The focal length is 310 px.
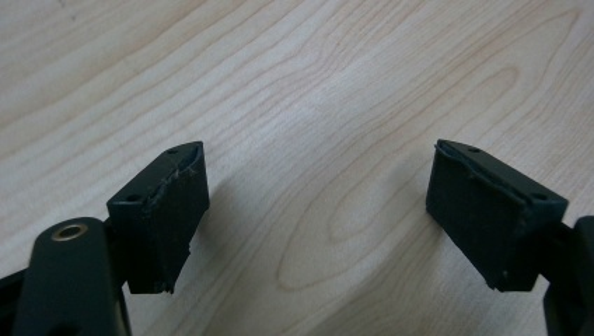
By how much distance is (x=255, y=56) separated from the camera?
0.416 feet

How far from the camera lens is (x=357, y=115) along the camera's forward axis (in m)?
0.115

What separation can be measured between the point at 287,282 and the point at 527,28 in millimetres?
146

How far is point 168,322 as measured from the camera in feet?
0.290

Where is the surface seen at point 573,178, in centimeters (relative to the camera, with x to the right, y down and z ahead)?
(9.6, 0.4, 10.5)

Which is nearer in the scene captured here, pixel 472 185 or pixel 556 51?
pixel 472 185

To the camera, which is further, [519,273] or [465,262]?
[465,262]

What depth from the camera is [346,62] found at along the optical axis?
12.5cm

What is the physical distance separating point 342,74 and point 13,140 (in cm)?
12.7

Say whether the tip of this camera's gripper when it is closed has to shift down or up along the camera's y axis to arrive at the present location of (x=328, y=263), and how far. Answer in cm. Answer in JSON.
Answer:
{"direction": "down", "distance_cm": 2.8}

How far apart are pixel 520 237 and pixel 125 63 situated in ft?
0.478

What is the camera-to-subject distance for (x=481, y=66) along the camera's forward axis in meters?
0.124

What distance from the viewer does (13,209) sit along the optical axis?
0.335 feet

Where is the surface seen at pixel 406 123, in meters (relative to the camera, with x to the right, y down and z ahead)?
(0.041, -0.017, 0.114)

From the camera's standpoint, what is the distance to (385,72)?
0.123 meters

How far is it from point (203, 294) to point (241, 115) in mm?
64

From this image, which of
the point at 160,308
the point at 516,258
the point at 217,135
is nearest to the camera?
the point at 516,258

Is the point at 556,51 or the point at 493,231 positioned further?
the point at 556,51

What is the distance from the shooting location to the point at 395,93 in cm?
11.9

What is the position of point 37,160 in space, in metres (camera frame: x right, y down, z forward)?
(-0.094, -0.003, 0.109)

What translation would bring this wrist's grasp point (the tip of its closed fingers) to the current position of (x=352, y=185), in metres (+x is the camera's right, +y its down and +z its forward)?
(0.009, 0.004, -0.007)

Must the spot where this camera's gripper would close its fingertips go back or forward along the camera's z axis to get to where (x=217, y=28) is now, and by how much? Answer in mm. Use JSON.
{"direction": "forward", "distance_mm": 21}

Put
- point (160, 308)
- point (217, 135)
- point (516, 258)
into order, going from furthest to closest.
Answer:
point (217, 135) > point (160, 308) > point (516, 258)

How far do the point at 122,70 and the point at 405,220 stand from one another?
0.408ft

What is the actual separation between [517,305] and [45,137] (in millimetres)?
169

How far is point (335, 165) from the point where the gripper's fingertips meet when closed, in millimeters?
6

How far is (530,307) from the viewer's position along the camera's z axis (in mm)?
89
